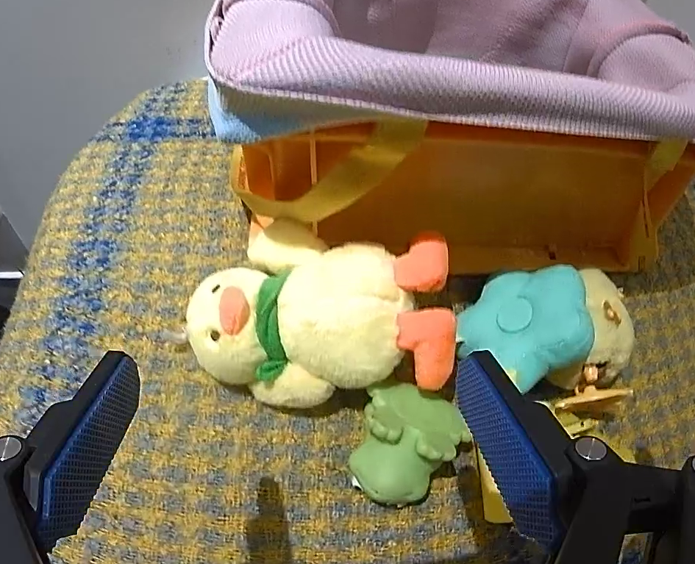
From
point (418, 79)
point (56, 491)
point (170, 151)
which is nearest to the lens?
point (56, 491)

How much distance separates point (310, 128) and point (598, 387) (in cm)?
20.9

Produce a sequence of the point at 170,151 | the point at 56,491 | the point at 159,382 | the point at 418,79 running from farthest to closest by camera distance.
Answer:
the point at 170,151 → the point at 159,382 → the point at 418,79 → the point at 56,491

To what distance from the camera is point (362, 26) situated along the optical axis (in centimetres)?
26.3

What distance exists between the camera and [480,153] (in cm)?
20.1

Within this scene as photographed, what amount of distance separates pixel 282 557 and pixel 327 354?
10.3cm

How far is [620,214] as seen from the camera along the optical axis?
0.24m

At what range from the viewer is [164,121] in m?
0.36

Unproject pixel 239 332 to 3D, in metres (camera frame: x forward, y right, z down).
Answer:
(0.209, -0.050, 0.024)

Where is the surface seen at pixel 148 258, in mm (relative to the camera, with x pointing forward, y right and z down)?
(279, -131, -14)

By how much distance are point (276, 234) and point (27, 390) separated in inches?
7.12

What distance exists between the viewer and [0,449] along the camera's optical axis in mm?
62

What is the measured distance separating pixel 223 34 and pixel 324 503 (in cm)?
22.4

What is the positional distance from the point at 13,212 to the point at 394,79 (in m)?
0.71

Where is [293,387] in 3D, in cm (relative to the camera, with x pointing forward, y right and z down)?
(21.5, -2.5, 5.1)

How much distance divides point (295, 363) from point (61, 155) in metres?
0.51

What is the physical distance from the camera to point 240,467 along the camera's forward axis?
0.21m

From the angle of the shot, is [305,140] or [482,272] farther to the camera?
[482,272]

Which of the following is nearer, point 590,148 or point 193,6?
point 590,148

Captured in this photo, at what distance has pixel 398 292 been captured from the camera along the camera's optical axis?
21.5 cm

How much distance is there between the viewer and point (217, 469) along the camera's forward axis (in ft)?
0.69

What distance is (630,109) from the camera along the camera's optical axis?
0.16m

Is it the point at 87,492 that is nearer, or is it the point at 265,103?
the point at 87,492
